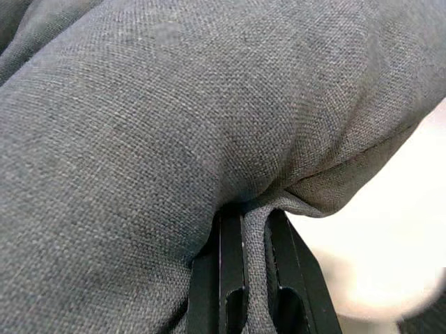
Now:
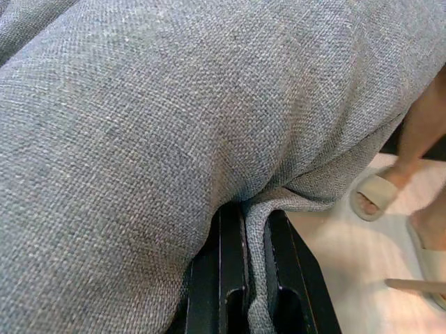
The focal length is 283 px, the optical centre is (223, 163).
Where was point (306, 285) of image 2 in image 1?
on the gripper
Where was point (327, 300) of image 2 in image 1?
on the gripper
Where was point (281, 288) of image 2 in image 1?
on the gripper
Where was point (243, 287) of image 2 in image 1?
on the gripper
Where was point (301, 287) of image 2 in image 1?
on the gripper
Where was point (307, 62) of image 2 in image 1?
moved
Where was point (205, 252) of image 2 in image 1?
on the gripper
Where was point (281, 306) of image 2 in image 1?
on the gripper
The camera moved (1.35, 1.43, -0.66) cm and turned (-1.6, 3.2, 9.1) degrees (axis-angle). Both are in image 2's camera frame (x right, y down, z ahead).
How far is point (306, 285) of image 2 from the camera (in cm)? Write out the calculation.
In image 1: it moves with the camera, so can't triangulate
Estimated depth: about 6.5 cm
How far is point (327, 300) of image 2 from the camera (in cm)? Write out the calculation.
In image 1: it moves with the camera, so can't triangulate
Estimated depth: about 6.3 cm
